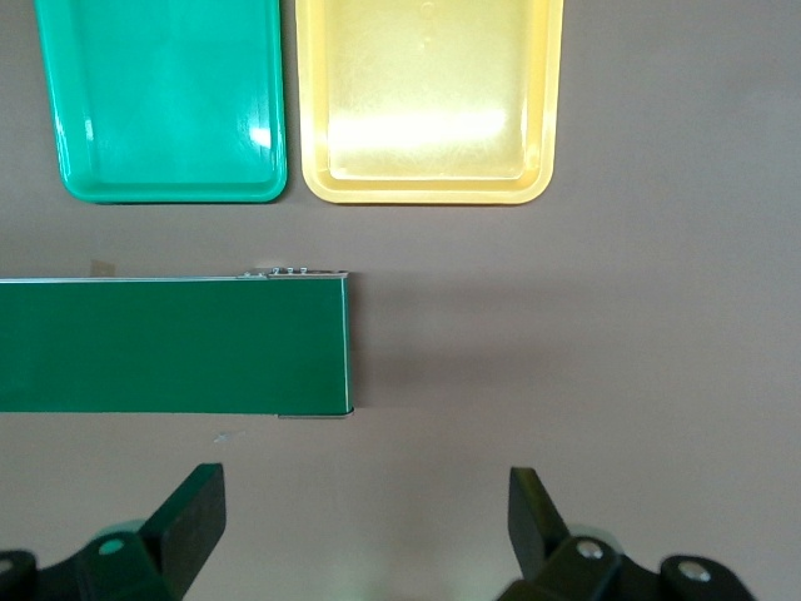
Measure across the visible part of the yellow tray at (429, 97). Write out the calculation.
Real size ≈ 26.4 cm
Edges: (301, 102), (556, 102)
Apparent size = 556 − 301 = 255 px
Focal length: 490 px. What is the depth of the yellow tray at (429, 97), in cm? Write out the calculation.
Depth = focal length × real size / apparent size = 490 × 26.4 / 255 = 50.7 cm
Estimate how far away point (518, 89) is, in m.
0.514
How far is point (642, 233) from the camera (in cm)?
54.2
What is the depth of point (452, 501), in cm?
62.5
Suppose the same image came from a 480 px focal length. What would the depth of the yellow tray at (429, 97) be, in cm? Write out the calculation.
Depth = focal length × real size / apparent size = 480 × 26.4 / 255 = 49.7 cm
